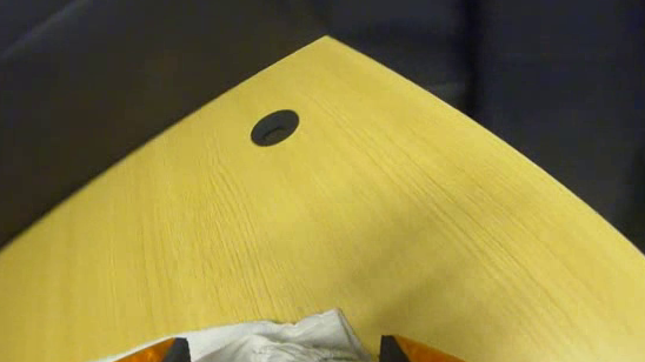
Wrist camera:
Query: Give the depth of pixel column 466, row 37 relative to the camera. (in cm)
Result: 51.6 centimetres
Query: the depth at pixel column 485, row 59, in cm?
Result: 53.7 centimetres
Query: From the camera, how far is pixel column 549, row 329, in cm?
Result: 16.9 centimetres
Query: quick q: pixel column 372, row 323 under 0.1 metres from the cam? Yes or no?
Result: No
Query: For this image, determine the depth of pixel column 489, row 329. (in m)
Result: 0.182 metres
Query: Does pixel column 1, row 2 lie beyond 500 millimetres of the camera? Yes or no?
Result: No
